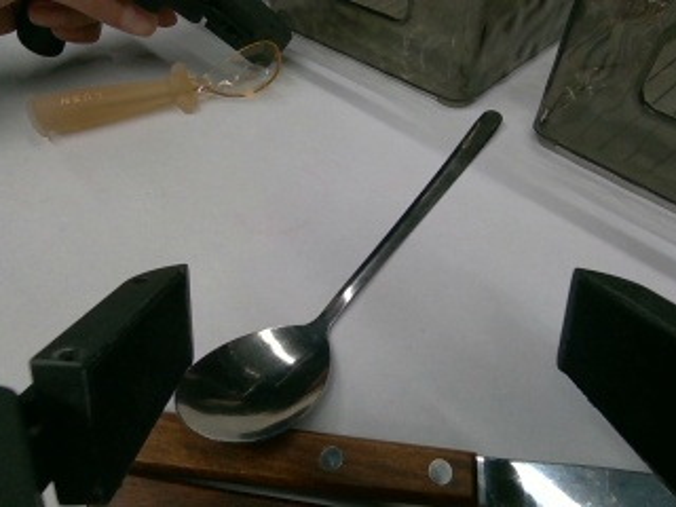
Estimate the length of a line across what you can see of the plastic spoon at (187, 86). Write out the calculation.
Physical size ≈ 13.0 cm
Edges: (35, 124), (279, 64)
Size in pixels = sqrt((279 - 35)^2 + (124 - 64)^2) = 251 px
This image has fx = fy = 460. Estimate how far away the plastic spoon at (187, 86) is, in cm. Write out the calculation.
Distance from the camera = focal length * physical size / size in pixels = 460 * 13.0 / 251 = 23.8 cm
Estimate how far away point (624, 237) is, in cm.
16.6
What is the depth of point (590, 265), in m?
0.159
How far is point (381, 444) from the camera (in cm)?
11.9
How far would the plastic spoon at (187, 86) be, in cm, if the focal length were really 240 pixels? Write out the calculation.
Distance from the camera = focal length * physical size / size in pixels = 240 * 13.0 / 251 = 12.4 cm
